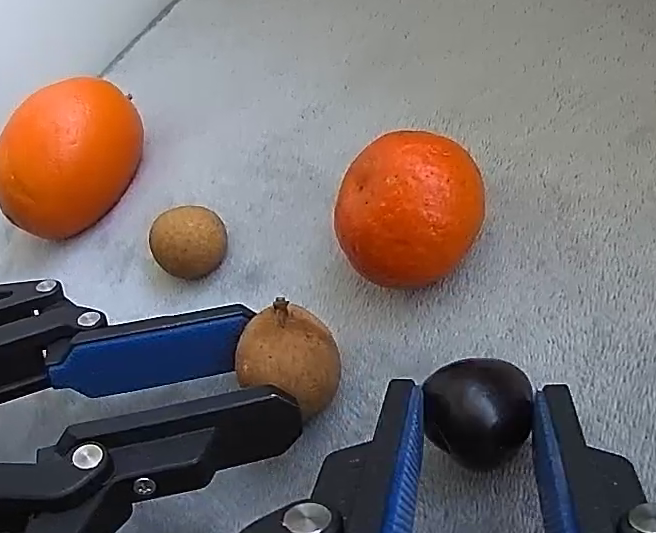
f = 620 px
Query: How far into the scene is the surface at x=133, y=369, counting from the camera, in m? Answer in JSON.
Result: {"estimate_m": 0.158}
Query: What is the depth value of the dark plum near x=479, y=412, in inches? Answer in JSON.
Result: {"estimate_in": 4.5}
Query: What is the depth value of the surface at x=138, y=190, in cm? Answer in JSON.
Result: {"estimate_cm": 25.8}
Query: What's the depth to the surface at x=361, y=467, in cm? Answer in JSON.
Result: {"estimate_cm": 9.6}
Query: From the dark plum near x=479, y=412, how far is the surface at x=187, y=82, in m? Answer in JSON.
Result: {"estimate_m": 0.233}
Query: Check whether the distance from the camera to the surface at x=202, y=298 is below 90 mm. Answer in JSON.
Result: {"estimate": false}
